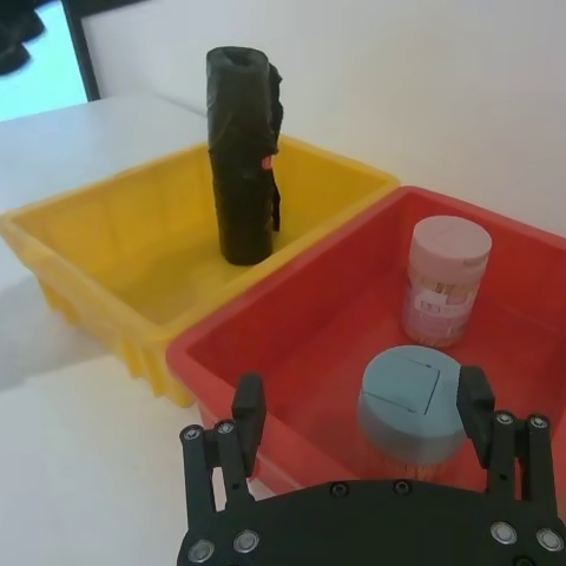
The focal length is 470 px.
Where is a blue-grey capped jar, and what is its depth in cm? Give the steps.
Position in the image: (412, 407)
Opposite edges: (412, 346), (412, 464)
Apparent size = 464 - 346 = 118 px
Actual size ≈ 5.1 cm
Depth = focal length · actual size / apparent size = 470 · 5.1 / 118 = 20.3 cm
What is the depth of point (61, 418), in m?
0.27
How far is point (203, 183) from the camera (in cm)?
41.7
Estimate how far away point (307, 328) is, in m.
0.32
